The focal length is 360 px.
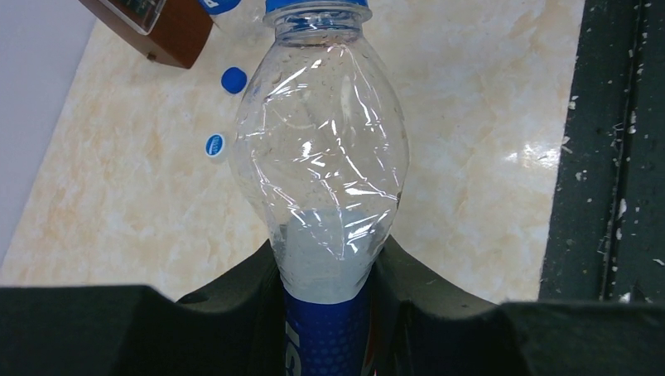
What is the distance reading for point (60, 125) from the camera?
22.55 inches

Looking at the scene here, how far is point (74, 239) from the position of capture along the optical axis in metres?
0.49

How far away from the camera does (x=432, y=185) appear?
0.31 meters

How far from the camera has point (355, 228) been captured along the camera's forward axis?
0.298 ft

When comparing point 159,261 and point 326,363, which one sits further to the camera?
point 159,261

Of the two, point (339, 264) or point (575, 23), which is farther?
point (575, 23)

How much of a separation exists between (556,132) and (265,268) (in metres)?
0.27

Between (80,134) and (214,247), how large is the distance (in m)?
0.34

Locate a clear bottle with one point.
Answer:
(322, 151)

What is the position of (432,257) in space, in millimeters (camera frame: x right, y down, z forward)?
(82, 57, 293)

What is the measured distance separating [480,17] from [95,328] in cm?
37.2

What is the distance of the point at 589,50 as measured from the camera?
11.13 inches

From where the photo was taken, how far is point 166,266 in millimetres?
408

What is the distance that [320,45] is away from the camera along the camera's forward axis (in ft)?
0.31

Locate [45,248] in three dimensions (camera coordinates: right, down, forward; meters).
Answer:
(-0.415, 0.087, 0.510)

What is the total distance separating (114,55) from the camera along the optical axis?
55.6 centimetres

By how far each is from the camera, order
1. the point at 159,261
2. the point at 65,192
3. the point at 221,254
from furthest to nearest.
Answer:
the point at 65,192 → the point at 159,261 → the point at 221,254

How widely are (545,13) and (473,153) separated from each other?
13.6cm
